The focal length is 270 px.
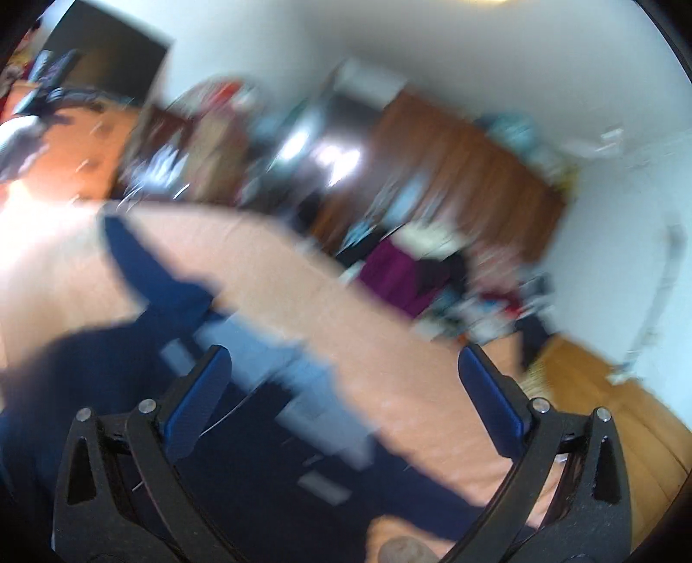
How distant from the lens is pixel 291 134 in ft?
7.303

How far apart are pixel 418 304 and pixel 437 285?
0.169 metres

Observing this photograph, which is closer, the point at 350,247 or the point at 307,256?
the point at 307,256

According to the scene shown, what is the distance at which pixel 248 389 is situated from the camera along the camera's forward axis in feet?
1.330

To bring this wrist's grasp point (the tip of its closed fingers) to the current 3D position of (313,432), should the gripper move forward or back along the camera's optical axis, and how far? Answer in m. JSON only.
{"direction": "forward", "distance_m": 0.252}

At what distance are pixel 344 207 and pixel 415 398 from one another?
1.814 m

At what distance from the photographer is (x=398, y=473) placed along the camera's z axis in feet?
1.222

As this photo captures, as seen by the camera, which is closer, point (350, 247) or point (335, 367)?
point (335, 367)

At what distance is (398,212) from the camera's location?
6.989ft

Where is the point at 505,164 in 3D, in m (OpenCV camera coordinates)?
(1.405, -0.967, 1.830)

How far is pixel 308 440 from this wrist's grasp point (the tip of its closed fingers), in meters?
0.322

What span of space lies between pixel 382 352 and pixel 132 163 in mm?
1740

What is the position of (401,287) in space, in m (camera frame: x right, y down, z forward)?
(0.370, 0.064, 1.637)

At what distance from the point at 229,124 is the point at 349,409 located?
5.991 ft

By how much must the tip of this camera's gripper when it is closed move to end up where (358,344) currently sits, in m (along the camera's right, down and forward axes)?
(0.050, 0.164, 0.661)

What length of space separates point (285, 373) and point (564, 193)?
2.625m

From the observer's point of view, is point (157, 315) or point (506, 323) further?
point (506, 323)

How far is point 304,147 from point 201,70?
152.6 centimetres

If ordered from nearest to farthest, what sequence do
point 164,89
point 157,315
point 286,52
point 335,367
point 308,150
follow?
point 157,315 < point 335,367 < point 164,89 < point 286,52 < point 308,150

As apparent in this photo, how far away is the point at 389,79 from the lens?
2.321 m

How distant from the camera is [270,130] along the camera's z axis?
79.78 inches

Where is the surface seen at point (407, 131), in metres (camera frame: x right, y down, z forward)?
(0.563, -1.249, 2.010)

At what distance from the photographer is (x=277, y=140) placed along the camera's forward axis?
2171 mm

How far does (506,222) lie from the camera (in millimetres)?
1904

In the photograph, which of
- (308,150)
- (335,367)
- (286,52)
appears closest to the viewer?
(335,367)

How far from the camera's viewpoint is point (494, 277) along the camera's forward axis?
1.557 m

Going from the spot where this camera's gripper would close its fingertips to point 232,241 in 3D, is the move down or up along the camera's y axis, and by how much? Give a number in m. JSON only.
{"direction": "up", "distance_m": 0.163}
